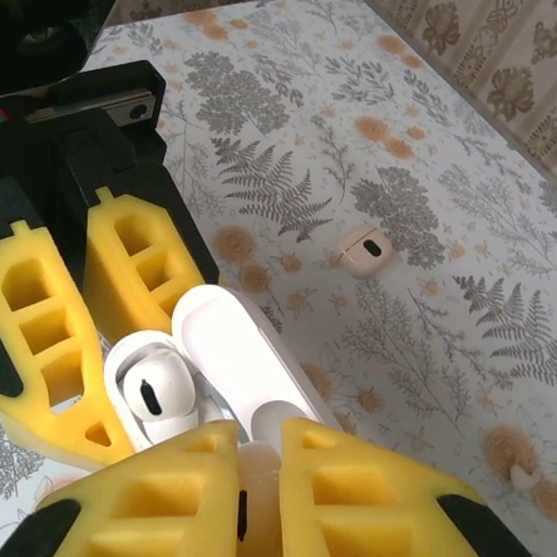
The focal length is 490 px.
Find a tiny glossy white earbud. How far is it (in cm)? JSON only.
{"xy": [159, 393], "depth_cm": 10.5}
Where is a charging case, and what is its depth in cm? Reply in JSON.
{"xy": [249, 378], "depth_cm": 11.0}
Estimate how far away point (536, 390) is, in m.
0.425
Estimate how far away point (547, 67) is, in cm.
56.9
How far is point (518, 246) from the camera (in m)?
0.511
